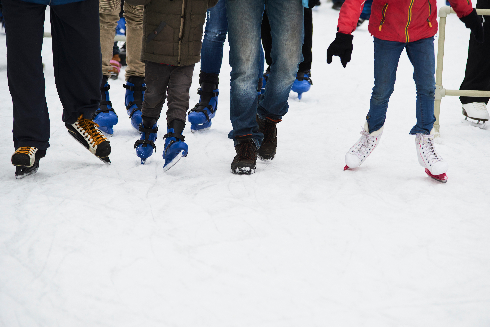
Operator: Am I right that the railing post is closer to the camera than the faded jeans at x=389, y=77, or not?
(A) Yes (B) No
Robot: B
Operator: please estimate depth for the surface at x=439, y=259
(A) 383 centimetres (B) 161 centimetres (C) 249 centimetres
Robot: C
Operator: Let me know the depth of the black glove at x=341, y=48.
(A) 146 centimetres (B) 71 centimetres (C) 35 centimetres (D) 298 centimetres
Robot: D
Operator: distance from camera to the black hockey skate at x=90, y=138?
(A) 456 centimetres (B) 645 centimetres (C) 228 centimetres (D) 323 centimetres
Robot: D
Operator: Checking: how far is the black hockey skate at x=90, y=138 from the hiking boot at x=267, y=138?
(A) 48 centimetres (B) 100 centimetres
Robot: B
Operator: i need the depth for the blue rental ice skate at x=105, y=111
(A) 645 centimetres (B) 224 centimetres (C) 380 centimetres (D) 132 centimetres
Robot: C
